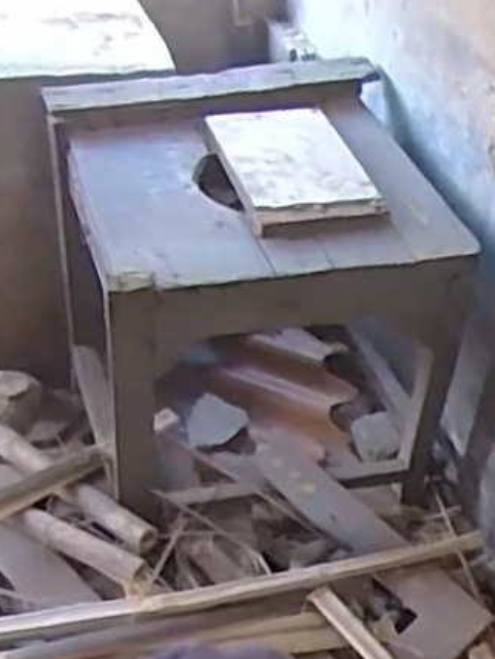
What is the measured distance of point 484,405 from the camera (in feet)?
4.127

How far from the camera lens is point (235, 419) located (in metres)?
1.473

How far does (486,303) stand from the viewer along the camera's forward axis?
48.62 inches

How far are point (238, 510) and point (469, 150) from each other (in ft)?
1.769

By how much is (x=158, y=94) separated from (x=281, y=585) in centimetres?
64.2

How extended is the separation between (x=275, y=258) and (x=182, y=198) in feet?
0.518

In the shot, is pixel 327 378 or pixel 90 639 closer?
pixel 90 639

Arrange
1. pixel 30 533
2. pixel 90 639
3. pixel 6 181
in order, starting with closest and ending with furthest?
pixel 90 639 < pixel 30 533 < pixel 6 181

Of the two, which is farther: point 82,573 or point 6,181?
point 6,181

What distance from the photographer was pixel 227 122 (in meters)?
1.256

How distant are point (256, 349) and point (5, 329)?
37.7 centimetres

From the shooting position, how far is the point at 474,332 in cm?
126.9

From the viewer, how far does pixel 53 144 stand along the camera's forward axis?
126.5cm

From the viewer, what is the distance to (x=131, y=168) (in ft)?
3.941

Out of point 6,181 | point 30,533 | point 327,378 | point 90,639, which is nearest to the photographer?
point 90,639

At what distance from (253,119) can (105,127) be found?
0.609 ft

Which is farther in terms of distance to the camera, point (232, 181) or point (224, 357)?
point (224, 357)

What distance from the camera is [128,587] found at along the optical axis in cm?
114.1

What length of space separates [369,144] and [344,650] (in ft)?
2.063

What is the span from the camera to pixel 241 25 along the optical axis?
1725mm

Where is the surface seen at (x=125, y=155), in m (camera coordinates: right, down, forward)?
(-0.146, -0.210, 1.212)

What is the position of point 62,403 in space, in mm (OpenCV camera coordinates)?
(-279, 114, 1506)

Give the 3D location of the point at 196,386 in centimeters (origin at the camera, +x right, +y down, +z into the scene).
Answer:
(-7.8, 9.0, 153.8)
